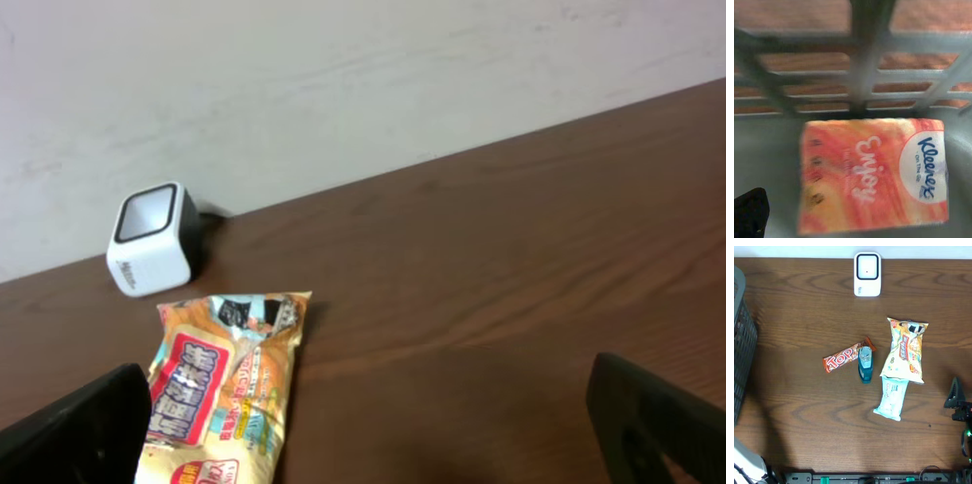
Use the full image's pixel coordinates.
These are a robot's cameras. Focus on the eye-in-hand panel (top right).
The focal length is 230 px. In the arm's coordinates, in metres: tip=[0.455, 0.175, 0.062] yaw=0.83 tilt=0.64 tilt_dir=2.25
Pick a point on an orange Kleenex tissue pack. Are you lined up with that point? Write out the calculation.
Orange Kleenex tissue pack: at (873, 173)
Where the gripper would land if it went straight down: (868, 196)
Error right in the picture ≈ 0.003 m
Error up in the picture ≈ 0.011 m
Picture right, in the arm's axes = (cos(yaw), sin(yaw)) = (cos(0.83), sin(0.83)) = (0.675, 0.738)
Picture up, in the arm's axes = (-sin(yaw), cos(yaw)) = (-0.738, 0.675)
Move = error right × picture right + error up × picture up = 0.003 × (0.675, 0.738) + 0.011 × (-0.738, 0.675) = (-0.006, 0.010) m
Target = tip + move = (0.455, 0.175) + (-0.006, 0.010) = (0.449, 0.185) m
Length of the move = √((-0.006)² + 0.010²) = 0.012 m
Lined up (within 0.02 m)? 0.012 < 0.02, so yes
